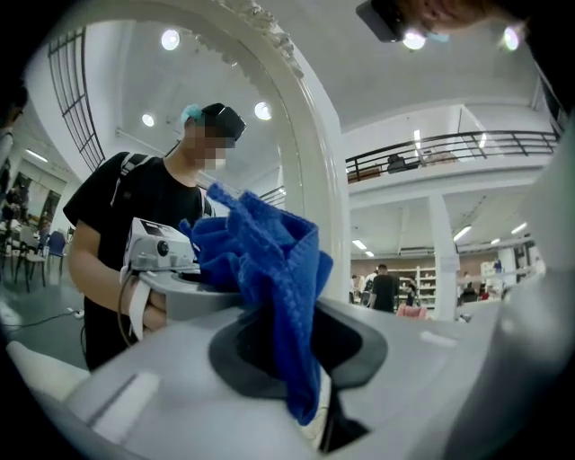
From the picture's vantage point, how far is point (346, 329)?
0.062 meters

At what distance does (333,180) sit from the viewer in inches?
6.30

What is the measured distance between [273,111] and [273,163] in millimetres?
5272

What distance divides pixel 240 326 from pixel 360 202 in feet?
8.461

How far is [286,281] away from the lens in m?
0.078

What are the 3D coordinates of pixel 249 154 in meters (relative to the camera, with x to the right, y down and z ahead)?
(-1.509, -2.703, 4.461)

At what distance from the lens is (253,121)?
3377 millimetres

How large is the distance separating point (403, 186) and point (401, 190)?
87mm

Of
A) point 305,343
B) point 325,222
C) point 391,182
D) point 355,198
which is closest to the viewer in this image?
point 305,343

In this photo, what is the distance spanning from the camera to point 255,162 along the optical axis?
477.8 cm

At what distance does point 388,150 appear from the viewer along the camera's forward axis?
88.56 inches

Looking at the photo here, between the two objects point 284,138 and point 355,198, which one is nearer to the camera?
point 284,138

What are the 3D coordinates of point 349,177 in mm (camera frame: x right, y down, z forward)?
(1286, -1130, 2716)

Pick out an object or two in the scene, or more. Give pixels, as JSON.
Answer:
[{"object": "cloth", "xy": [269, 270]}, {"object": "glass", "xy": [117, 135]}]

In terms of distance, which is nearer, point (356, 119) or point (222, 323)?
point (222, 323)

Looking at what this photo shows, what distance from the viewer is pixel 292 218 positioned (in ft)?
0.346

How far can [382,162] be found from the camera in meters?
2.360

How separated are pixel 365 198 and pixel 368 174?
0.612 metres
